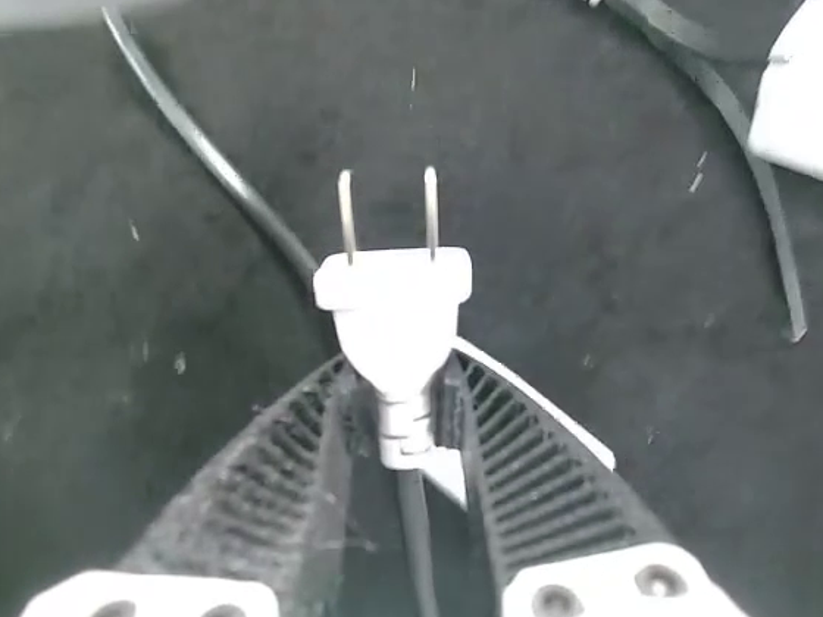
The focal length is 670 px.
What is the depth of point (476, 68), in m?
0.204
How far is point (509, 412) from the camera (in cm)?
11.0
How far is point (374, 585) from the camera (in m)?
0.159
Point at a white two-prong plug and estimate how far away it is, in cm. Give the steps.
Pixel: (393, 300)
Opposite edges: (315, 294), (456, 329)
Apparent span = √((456 - 315)² + (329 - 294)²) = 145 px
Real span ≈ 2.5 cm
Distance from the camera = focal length × real span / apparent span = 670 × 2.5 / 145 = 11.6 cm
